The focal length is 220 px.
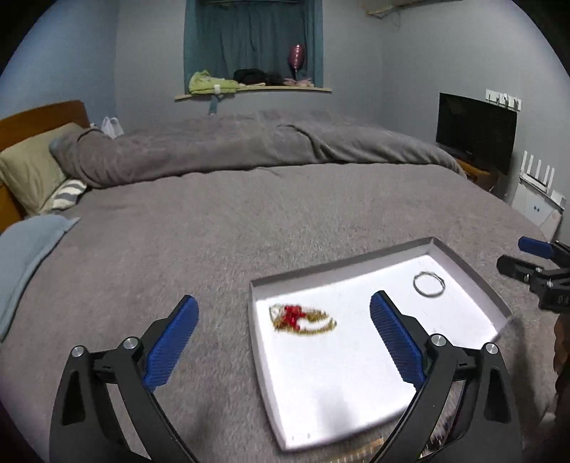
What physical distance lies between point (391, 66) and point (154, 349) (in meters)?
2.835

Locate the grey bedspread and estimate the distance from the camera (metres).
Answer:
(213,231), 0.394 metres

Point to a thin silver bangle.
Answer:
(429,284)

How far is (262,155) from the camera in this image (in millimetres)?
691

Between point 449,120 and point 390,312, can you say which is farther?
point 449,120

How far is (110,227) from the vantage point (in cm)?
41.5

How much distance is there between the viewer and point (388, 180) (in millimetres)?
600

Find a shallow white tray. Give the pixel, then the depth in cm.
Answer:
[356,398], 15.3 cm

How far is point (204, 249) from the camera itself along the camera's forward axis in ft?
1.147

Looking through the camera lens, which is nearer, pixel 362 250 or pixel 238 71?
pixel 362 250

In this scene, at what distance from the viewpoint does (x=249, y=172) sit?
655mm

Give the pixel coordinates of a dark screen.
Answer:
(475, 132)

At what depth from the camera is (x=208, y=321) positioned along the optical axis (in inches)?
9.22

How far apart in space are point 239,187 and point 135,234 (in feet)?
0.964

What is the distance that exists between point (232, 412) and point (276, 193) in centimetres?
46.2

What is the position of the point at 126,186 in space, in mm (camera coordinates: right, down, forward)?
(-575, -179, 630)

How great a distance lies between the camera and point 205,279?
292 mm

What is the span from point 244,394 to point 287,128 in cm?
81.4

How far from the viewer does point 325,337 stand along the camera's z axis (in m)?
0.217

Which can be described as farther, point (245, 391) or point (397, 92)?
point (397, 92)

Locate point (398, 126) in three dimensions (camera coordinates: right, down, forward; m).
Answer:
(1.244, -1.198, 1.977)
